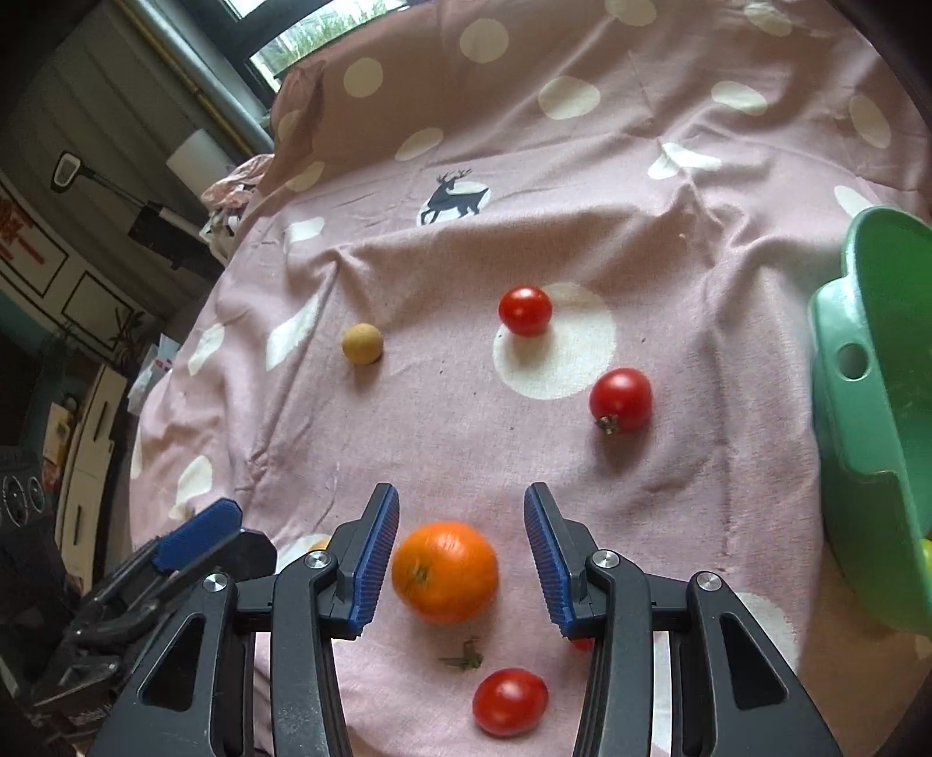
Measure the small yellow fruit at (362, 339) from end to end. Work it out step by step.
Physical size ≈ 2.7 cm
Opposite edges: (362, 323), (362, 364)
Size in pixels = 364 − 323 = 41 px
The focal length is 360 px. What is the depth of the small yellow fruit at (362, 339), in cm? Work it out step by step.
Distance from the camera = focal length × physical size ÷ size in pixels = 360 × 2.7 ÷ 41 = 23.7 cm
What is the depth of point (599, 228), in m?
0.179
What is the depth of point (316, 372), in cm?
22.4
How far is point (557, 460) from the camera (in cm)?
16.0
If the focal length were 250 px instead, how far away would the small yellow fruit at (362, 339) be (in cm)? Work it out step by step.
Distance from the camera = focal length × physical size ÷ size in pixels = 250 × 2.7 ÷ 41 = 16.5 cm
